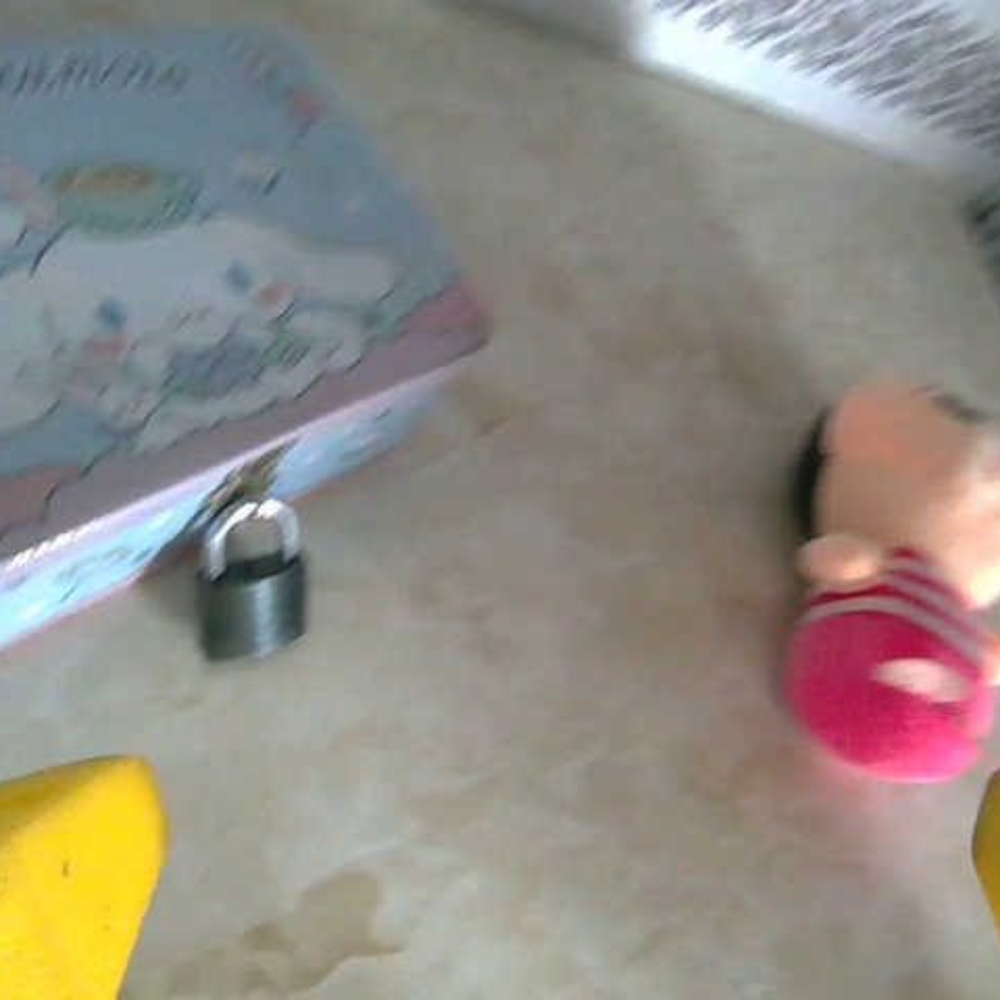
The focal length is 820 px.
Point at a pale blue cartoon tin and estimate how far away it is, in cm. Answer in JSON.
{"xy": [119, 313], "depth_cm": 19.6}
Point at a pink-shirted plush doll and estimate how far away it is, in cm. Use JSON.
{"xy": [901, 584], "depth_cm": 33.0}
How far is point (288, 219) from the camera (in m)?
0.231
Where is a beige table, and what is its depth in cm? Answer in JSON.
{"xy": [598, 417], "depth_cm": 36.8}
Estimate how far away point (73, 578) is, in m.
0.203
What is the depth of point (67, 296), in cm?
19.0
